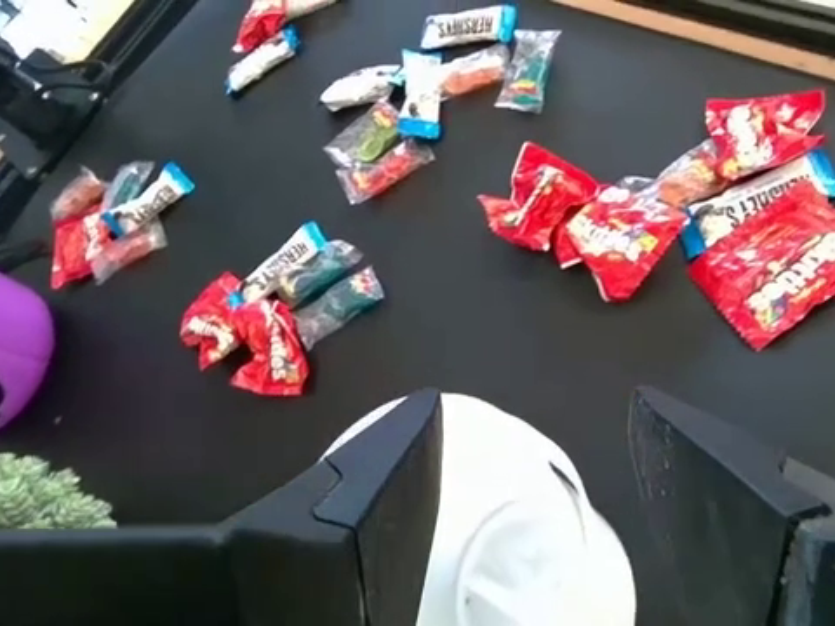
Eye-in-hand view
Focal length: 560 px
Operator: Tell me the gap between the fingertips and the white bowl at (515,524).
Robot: Approximately 24 cm.
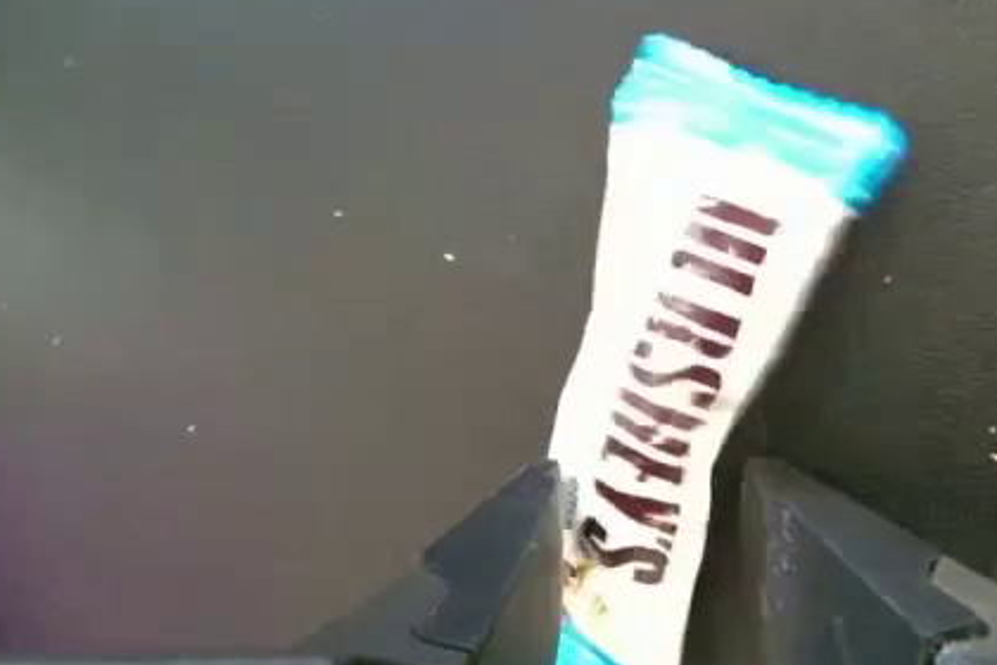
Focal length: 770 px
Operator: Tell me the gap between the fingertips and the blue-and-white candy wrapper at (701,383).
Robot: Approximately 2 cm.
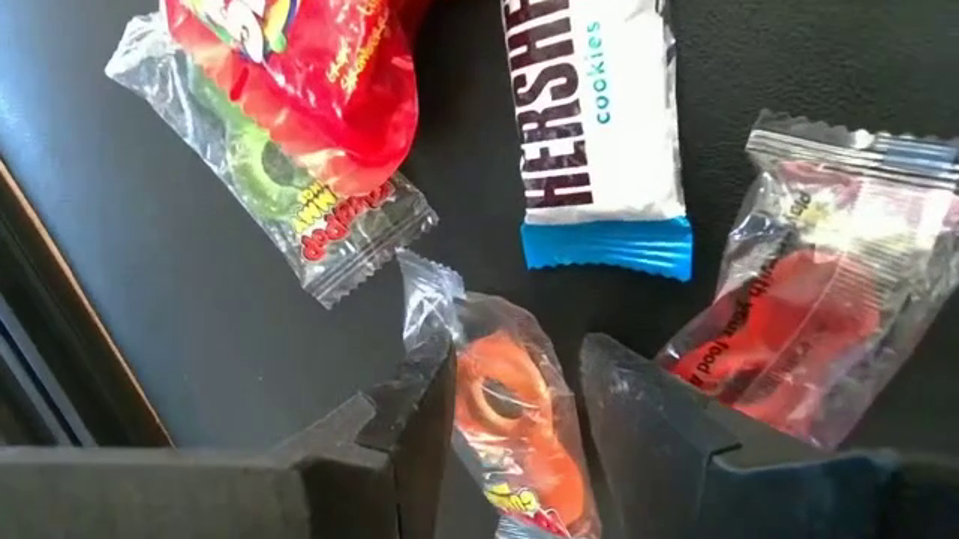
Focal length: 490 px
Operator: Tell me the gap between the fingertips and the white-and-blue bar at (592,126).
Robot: Approximately 5 cm.
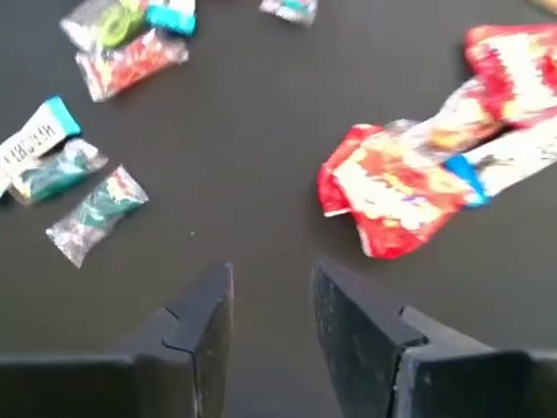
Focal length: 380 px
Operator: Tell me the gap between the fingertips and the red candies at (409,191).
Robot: Approximately 15 cm.
